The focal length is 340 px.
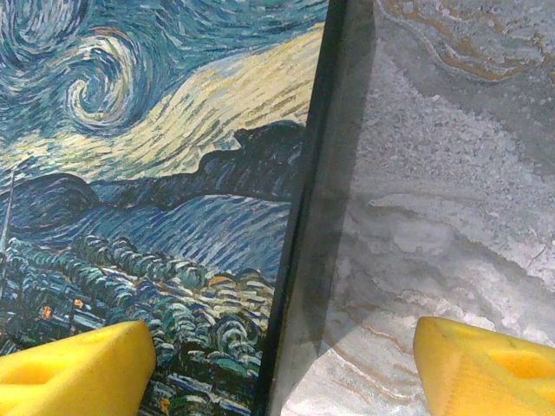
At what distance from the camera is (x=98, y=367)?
6.9 cm

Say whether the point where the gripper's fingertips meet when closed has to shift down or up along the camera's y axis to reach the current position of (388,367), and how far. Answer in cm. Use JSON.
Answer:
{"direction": "down", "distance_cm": 3.6}

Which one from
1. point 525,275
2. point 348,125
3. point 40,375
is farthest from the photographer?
point 348,125

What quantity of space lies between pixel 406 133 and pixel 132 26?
4.72 inches

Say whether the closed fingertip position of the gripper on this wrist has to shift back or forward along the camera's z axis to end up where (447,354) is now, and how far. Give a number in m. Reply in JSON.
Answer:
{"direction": "back", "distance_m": 0.018}

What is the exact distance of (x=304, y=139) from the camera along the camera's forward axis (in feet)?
0.278

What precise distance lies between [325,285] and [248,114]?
0.101 metres

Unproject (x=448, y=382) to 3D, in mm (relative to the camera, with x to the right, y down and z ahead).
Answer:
(39, 39, 76)

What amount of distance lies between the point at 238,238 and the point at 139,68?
6.0cm

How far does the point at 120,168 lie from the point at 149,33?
4.1 cm

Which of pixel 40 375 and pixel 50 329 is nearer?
pixel 40 375

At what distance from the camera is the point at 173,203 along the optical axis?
92 millimetres

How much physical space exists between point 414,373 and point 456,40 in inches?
5.99

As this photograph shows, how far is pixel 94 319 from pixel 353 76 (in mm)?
151

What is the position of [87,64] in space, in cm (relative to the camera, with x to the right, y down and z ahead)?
(-6.1, -4.6, 10.6)

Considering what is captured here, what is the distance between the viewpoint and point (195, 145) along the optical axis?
9.2 cm

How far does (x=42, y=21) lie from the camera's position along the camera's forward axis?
0.115 meters

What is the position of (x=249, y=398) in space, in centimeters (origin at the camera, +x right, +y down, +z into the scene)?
(-0.7, 4.6, 8.1)

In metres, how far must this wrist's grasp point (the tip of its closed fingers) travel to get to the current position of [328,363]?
0.078

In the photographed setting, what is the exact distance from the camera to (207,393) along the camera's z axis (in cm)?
8.4

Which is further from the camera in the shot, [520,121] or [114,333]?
[520,121]

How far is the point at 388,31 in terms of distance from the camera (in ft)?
0.542

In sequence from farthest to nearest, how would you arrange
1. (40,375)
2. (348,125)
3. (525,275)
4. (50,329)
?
(348,125) > (525,275) > (50,329) > (40,375)

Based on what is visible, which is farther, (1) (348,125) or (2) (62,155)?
(1) (348,125)

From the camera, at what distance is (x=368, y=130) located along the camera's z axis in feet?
0.537

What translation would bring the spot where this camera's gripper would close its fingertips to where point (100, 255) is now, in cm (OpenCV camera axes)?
(-5.3, -2.2, 0.4)

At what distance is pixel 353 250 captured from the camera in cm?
16.0
